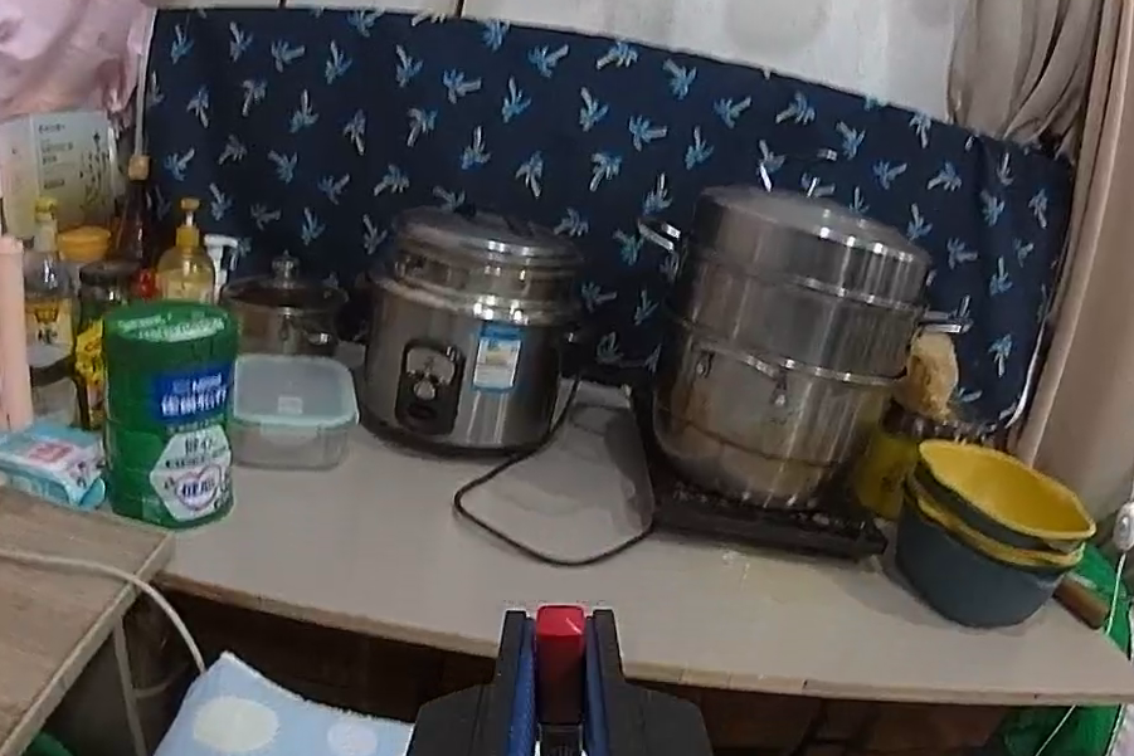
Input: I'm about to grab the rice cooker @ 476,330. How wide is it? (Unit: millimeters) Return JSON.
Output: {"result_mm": 226}
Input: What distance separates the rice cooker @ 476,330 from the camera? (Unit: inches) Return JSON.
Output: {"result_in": 32.7}
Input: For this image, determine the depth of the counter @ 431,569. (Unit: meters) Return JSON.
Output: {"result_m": 0.687}
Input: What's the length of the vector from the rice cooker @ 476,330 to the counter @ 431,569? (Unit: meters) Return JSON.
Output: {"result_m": 0.276}
